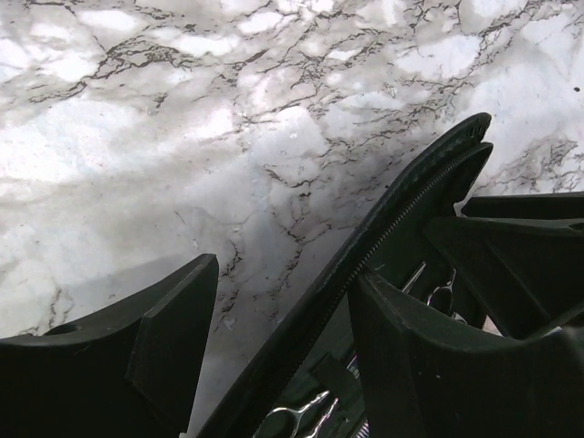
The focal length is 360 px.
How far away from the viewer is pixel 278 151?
0.609 ft

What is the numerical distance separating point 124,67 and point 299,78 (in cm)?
8.4

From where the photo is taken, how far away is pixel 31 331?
0.147 meters

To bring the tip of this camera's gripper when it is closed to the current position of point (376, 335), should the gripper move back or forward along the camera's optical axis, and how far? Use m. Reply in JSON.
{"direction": "back", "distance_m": 0.054}

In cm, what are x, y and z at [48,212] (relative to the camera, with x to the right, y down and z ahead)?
(-10.1, -0.5, 14.5)

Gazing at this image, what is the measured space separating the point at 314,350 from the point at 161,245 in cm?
10.6

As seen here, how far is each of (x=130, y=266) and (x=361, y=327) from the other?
107mm

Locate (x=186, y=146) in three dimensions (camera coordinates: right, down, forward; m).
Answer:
(-0.050, -0.036, 0.165)

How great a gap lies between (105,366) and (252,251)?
12.4cm

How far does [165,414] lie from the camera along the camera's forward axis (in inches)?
3.61

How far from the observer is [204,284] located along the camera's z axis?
5.03 inches

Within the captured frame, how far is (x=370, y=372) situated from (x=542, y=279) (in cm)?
11.8

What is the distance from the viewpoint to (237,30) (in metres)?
0.170

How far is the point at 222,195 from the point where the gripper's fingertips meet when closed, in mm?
51

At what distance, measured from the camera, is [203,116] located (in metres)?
0.167

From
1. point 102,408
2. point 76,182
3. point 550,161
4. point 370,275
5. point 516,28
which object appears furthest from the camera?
point 550,161

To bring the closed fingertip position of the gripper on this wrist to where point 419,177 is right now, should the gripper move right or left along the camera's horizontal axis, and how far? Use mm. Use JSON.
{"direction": "right", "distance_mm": 58}

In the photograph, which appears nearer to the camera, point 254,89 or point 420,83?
point 254,89

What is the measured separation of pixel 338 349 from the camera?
21.6 centimetres

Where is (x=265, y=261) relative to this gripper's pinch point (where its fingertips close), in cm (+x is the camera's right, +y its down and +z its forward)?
(-0.9, 0.1, 4.0)

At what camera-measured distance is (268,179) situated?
0.607 ft

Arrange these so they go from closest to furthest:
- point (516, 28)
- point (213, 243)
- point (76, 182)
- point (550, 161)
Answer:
1. point (76, 182)
2. point (213, 243)
3. point (516, 28)
4. point (550, 161)

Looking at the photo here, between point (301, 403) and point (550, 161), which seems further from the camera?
point (550, 161)

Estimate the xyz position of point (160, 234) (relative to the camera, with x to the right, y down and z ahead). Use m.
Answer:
(-0.062, 0.005, 0.165)

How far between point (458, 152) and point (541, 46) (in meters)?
0.184

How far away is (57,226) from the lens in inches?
5.77

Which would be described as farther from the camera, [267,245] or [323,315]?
[267,245]
